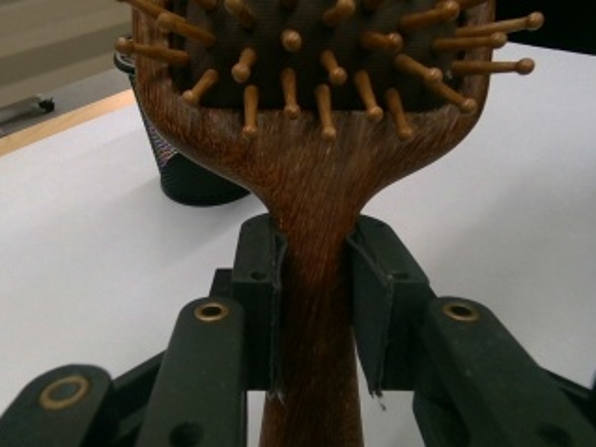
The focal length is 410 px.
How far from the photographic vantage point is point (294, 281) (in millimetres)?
87

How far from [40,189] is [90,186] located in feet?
0.14

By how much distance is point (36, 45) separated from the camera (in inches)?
46.49

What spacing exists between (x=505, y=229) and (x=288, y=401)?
0.21 metres

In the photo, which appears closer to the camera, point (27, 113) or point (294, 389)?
point (294, 389)

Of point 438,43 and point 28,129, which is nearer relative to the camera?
point 438,43

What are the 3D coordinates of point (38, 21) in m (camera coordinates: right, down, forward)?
(-0.774, -0.602, 1.152)

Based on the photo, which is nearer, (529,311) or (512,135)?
(529,311)

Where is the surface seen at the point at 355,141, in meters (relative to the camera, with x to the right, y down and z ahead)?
(0.012, -0.017, 0.085)

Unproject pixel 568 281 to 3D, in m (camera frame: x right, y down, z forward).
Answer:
(0.139, 0.030, 0.218)

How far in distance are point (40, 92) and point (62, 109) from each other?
717 millimetres

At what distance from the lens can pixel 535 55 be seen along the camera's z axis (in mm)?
451

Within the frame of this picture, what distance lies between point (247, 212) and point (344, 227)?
193 mm

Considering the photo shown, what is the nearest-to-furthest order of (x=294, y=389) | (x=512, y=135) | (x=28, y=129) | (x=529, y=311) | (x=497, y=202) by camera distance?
(x=294, y=389), (x=529, y=311), (x=497, y=202), (x=512, y=135), (x=28, y=129)

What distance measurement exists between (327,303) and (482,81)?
2.26 inches

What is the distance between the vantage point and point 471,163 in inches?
12.01

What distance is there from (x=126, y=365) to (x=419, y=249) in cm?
17.0

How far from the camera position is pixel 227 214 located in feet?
0.90

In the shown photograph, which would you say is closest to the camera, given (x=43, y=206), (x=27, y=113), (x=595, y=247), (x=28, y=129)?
(x=595, y=247)

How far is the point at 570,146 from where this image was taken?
31.3 centimetres

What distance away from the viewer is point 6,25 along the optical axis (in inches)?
43.29

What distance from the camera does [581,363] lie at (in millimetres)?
183

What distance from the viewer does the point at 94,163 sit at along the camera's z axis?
0.34m
